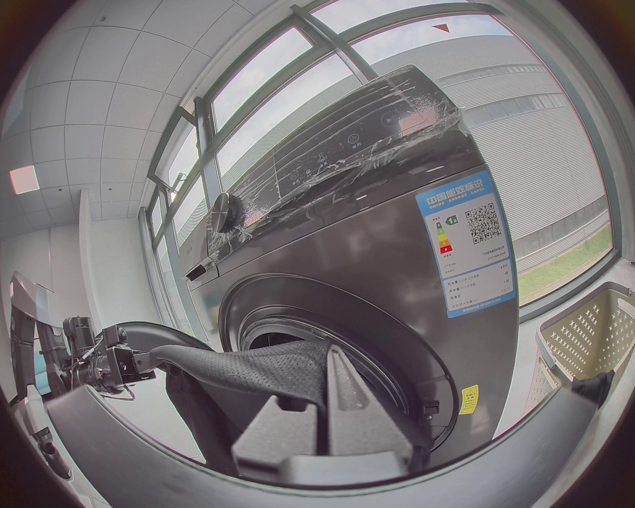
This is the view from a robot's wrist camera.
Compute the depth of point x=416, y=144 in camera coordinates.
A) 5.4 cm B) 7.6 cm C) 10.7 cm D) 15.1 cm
C) 10.7 cm
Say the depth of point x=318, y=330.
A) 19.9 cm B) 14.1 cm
A) 19.9 cm
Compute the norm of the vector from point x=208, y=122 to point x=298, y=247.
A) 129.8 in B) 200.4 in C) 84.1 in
C) 84.1 in
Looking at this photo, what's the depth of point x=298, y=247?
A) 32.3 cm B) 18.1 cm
B) 18.1 cm
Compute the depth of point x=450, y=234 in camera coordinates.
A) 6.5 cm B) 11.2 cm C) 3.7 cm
B) 11.2 cm
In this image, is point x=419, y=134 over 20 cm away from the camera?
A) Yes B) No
B) No
